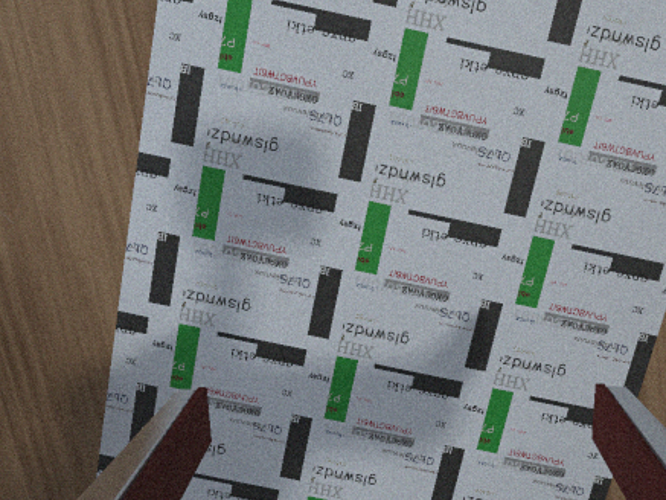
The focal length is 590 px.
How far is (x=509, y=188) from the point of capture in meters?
0.22

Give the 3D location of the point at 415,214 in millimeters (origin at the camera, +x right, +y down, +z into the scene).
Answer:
(31, -14, 223)

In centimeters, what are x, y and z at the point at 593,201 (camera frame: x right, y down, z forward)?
(9.8, -1.8, 21.5)

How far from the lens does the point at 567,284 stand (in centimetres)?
22.3

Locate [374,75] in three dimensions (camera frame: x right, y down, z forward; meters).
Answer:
(0.015, -0.064, 0.213)

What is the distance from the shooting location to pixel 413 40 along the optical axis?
20.9 centimetres

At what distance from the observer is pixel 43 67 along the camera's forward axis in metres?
0.23

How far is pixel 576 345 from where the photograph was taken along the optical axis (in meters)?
0.23

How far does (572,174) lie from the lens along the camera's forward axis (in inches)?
8.39

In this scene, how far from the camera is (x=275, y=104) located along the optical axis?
22.0 centimetres

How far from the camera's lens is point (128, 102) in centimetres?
22.6

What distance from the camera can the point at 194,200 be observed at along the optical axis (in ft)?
0.76
